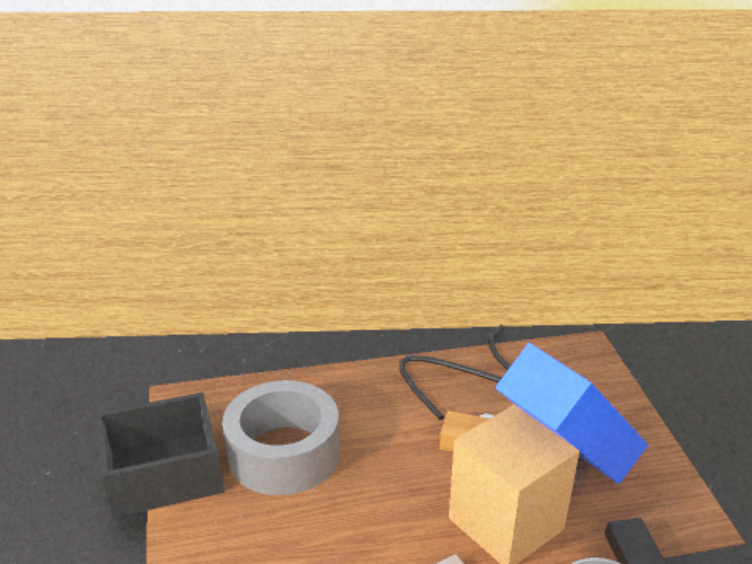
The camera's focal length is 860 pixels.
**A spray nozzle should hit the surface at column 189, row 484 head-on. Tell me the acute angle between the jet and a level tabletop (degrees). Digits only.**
0

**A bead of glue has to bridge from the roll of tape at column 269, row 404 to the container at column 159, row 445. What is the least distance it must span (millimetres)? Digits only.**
10

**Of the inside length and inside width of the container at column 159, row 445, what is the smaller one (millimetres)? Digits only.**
75

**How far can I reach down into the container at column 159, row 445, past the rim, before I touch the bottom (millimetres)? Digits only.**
47

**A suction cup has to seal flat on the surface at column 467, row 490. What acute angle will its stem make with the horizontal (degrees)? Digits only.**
0

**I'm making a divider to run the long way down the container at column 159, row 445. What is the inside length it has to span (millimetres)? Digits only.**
88

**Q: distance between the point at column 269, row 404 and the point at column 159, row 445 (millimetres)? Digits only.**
112

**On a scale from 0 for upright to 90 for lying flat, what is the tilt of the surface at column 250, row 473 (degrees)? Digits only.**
0

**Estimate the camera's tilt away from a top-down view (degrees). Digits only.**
57

